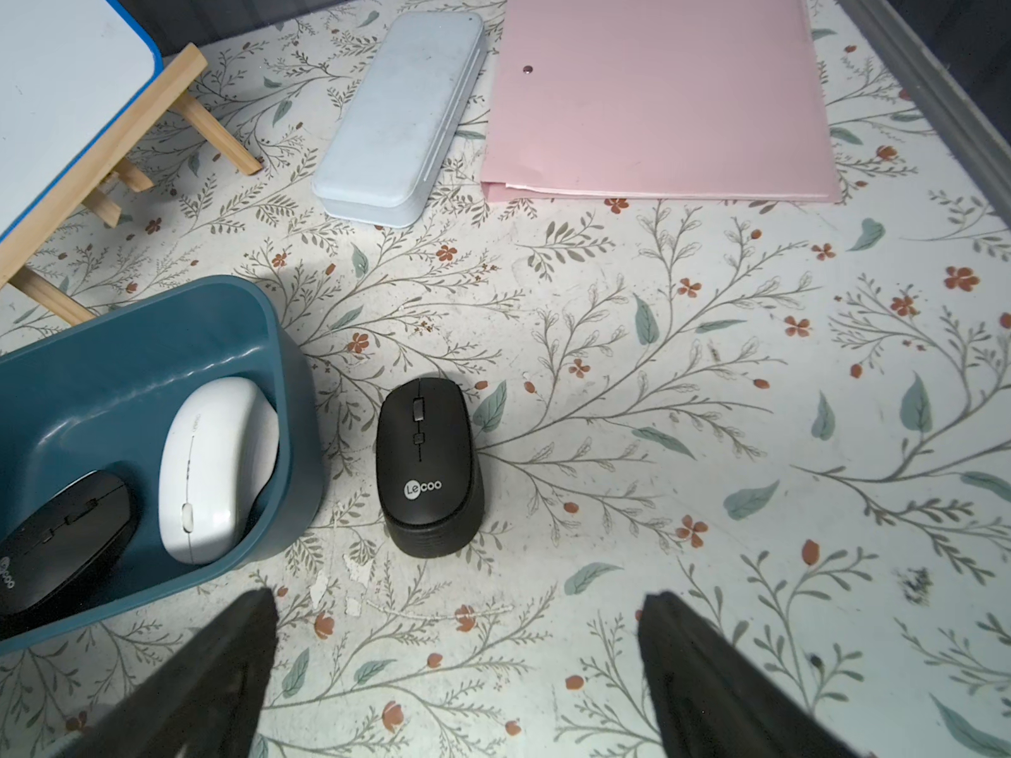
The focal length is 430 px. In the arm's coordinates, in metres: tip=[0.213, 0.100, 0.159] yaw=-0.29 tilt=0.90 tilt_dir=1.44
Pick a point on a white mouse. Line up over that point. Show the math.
White mouse: pixel (221, 446)
Going straight down, the gripper lands at: (515, 591)
Offset right in the image ≈ -0.171 m
Offset up in the image ≈ 0.071 m
Image right, in the arm's axes = (cos(yaw), sin(yaw)) = (cos(-0.29), sin(-0.29)) = (0.958, -0.286)
Image up, in the arm's axes = (-sin(yaw), cos(yaw)) = (0.286, 0.958)
Move = offset right × image right + offset up × image up = -0.171 × (0.958, -0.286) + 0.071 × (0.286, 0.958) = (-0.144, 0.117) m
Target = tip + move = (0.213, 0.100) + (-0.144, 0.117) = (0.069, 0.217) m
Length of the move = √((-0.144)² + 0.117²) = 0.186 m
Already lined up (within 0.02 m)? 0.186 ≥ 0.02, so no
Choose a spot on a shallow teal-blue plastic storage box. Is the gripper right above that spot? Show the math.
Shallow teal-blue plastic storage box: pixel (69, 406)
Going straight down, the gripper lands at: (515, 591)
Offset right in the image ≈ -0.321 m
Offset up in the image ≈ 0.109 m
Image right, in the arm's axes = (cos(yaw), sin(yaw)) = (cos(-0.29), sin(-0.29)) = (0.958, -0.286)
Image up, in the arm's axes = (-sin(yaw), cos(yaw)) = (0.286, 0.958)
Move = offset right × image right + offset up × image up = -0.321 × (0.958, -0.286) + 0.109 × (0.286, 0.958) = (-0.276, 0.196) m
Target = tip + move = (0.213, 0.100) + (-0.276, 0.196) = (-0.063, 0.296) m
Length of the move = √((-0.276)² + 0.196²) = 0.339 m
Lined up (within 0.02 m)? 0.339 ≥ 0.02, so no
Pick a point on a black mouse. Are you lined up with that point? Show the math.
Black mouse: pixel (427, 469)
Going straight down, the gripper lands at: (515, 591)
Offset right in the image ≈ -0.044 m
Offset up in the image ≈ 0.056 m
Image right, in the arm's axes = (cos(yaw), sin(yaw)) = (cos(-0.29), sin(-0.29)) = (0.958, -0.286)
Image up, in the arm's axes = (-sin(yaw), cos(yaw)) = (0.286, 0.958)
Move = offset right × image right + offset up × image up = -0.044 × (0.958, -0.286) + 0.056 × (0.286, 0.958) = (-0.026, 0.066) m
Target = tip + move = (0.213, 0.100) + (-0.026, 0.066) = (0.187, 0.166) m
Length of the move = √((-0.026)² + 0.066²) = 0.071 m
Lined up (within 0.02 m)? 0.071 ≥ 0.02, so no
